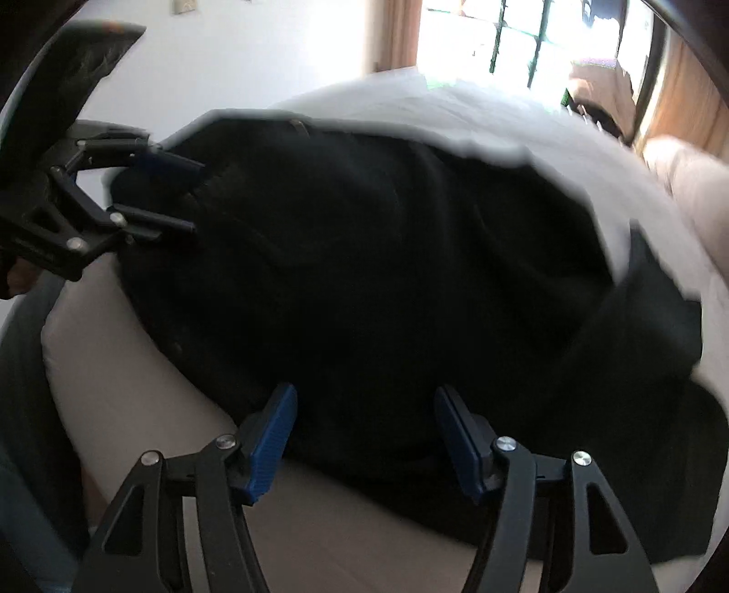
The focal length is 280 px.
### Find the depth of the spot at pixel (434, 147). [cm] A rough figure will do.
The depth is 16 cm.

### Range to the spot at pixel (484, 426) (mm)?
It's 77 mm away.

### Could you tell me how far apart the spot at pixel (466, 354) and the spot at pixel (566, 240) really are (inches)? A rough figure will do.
Roughly 4 in in a straight line.

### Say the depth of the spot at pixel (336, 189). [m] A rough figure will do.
The depth is 0.13 m.

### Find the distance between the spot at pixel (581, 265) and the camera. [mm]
Approximately 123 mm.

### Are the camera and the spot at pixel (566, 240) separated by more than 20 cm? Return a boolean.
false

